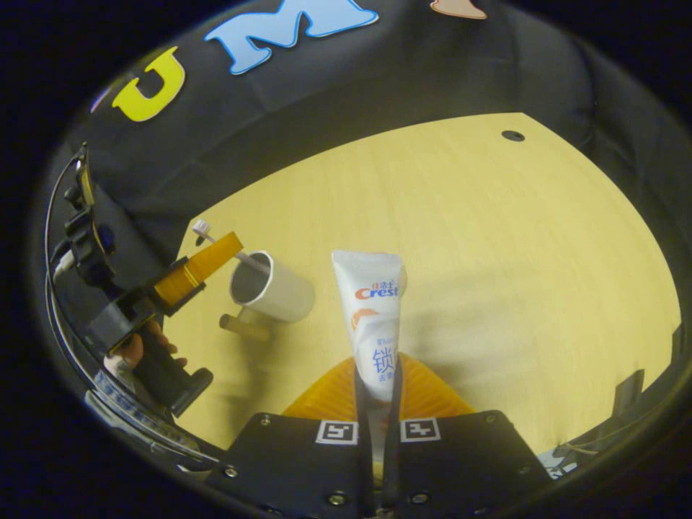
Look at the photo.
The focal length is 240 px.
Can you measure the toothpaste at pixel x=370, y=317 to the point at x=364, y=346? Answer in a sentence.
Measured point to point, the toothpaste at pixel x=370, y=317 and the point at x=364, y=346 are 1.7 cm apart.
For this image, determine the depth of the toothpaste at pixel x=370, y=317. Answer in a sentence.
The distance between the lens and the toothpaste at pixel x=370, y=317 is 11.1 cm.
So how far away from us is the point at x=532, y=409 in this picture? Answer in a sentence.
Relative to the camera, the point at x=532, y=409 sits at a depth of 13.8 cm.
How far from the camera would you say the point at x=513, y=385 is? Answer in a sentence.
Measured from the camera, the point at x=513, y=385 is 16.6 cm away.
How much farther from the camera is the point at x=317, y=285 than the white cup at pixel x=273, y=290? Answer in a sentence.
The point at x=317, y=285 is farther from the camera than the white cup at pixel x=273, y=290 by 7.8 cm.
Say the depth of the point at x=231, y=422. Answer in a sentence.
In this image, the depth of the point at x=231, y=422 is roughly 25.3 cm.
